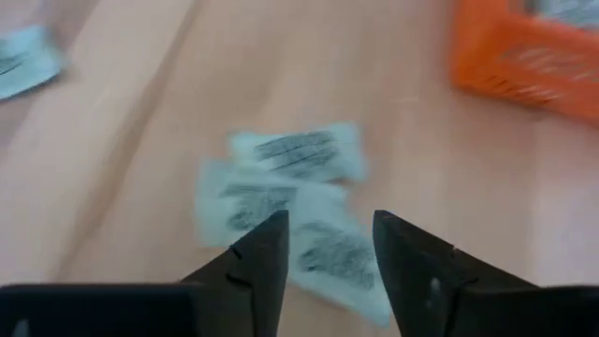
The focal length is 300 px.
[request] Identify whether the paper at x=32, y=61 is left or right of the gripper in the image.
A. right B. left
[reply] B
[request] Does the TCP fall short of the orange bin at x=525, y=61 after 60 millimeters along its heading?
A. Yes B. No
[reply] B
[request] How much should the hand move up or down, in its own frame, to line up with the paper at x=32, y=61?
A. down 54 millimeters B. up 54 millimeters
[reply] B
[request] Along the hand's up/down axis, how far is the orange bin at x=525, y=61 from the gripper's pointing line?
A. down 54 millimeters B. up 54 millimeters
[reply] B
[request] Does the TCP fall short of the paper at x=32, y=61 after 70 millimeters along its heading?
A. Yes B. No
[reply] B
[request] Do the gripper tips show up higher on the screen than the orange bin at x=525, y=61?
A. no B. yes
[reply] A
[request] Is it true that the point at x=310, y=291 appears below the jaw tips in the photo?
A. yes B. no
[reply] A
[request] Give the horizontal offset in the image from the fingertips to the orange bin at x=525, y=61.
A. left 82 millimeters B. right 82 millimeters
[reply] B
